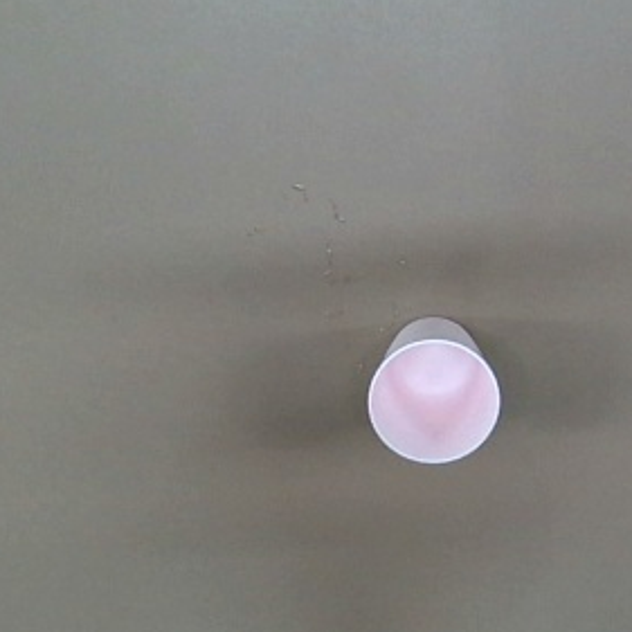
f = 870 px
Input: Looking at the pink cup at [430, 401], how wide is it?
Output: 78 mm.
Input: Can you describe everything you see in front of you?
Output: I'm looking down at a plain grey-brown surface with soft shadows and a few small scuffs or specks on it. A single cup with a white rim and a pale pink inside stands on it, toward the lower right. The cup looks empty.
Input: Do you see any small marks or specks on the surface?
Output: Yes, there are a few small marks on it.
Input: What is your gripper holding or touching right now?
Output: Nothing that I can see.
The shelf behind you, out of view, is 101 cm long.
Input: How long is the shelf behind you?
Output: 101 cm
